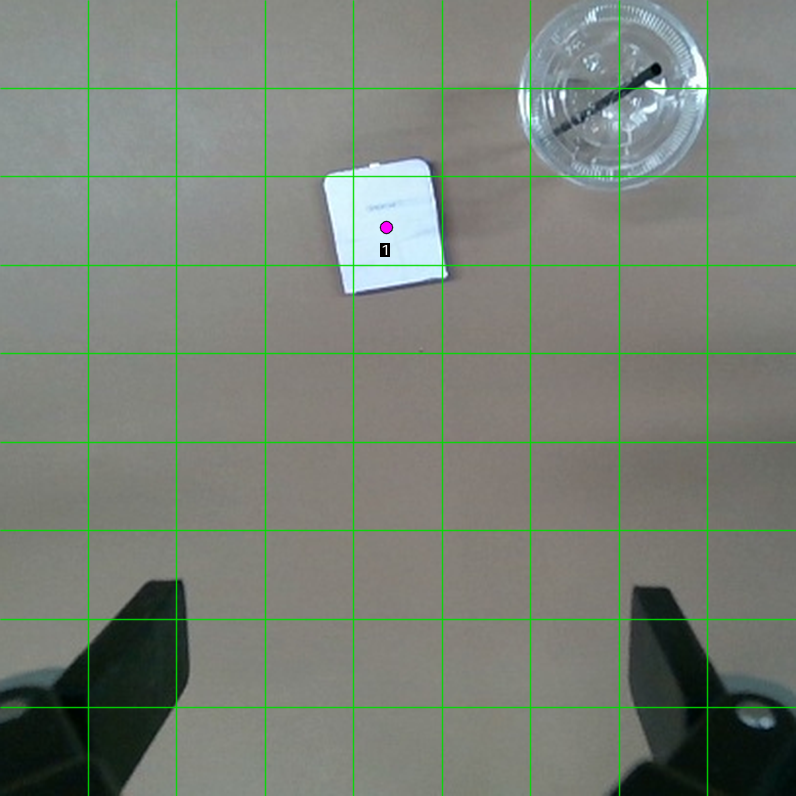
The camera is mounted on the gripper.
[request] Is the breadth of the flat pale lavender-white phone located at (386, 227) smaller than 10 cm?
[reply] Yes
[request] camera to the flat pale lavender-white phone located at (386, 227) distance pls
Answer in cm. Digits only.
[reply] 53
